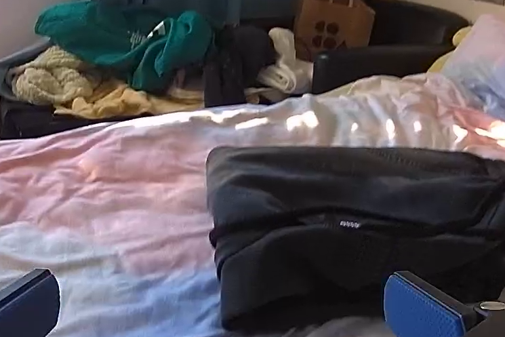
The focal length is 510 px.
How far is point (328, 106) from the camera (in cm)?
92.7
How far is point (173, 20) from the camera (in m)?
1.566
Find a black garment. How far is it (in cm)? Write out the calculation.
Pixel: (243, 49)
Endpoints: (203, 66), (273, 63)
Size in the image = sqrt((273 - 203)^2 + (66 - 63)^2) = 70 px
Actual size ≈ 22.6 cm
Distance = focal length * actual size / size in the image = 510 * 22.6 / 70 = 164.7 cm
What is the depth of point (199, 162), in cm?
72.0
